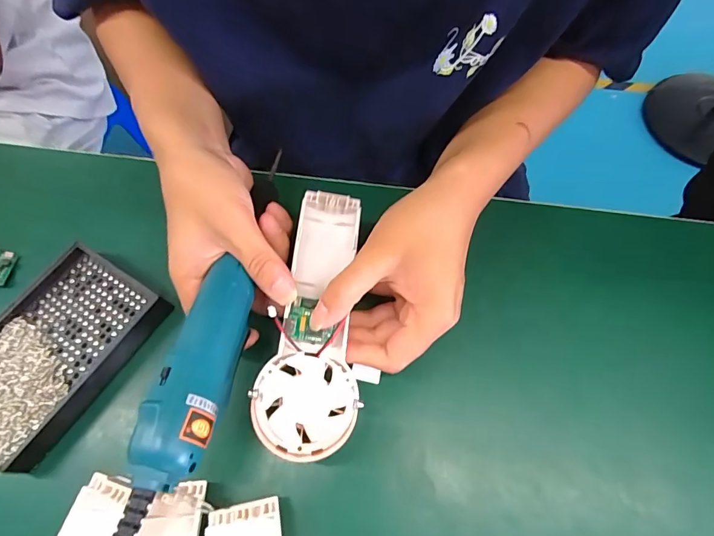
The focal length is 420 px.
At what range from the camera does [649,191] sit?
1.373 metres

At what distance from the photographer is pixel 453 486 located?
10.47 inches

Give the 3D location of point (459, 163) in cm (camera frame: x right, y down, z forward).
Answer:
(6.9, -7.0, 27.7)

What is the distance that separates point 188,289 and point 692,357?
0.365 metres

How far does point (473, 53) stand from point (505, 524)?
29.7 cm

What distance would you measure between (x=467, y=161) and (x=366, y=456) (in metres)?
0.209

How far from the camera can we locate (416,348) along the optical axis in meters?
0.256

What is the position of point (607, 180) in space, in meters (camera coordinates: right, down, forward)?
(0.892, -0.309, 1.469)

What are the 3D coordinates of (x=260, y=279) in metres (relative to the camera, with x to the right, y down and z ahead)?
(-0.060, 0.008, 0.265)

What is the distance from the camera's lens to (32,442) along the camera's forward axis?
0.885 feet

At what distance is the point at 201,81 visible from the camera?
0.325 meters

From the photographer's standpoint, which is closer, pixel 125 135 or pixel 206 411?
pixel 206 411

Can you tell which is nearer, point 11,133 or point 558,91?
point 558,91

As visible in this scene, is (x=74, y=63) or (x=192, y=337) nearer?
(x=192, y=337)

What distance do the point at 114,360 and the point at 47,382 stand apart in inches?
1.70

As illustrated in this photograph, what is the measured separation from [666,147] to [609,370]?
1.379m

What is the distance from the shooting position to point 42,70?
0.618 m

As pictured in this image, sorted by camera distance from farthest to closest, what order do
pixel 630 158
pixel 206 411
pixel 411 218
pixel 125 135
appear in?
pixel 630 158 > pixel 125 135 > pixel 411 218 > pixel 206 411

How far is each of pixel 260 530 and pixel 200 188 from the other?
0.670ft

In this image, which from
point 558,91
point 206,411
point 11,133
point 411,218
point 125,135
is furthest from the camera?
point 125,135

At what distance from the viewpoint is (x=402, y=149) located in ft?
1.164

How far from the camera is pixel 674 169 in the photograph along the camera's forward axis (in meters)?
1.300

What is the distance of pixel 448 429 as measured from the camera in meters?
0.281
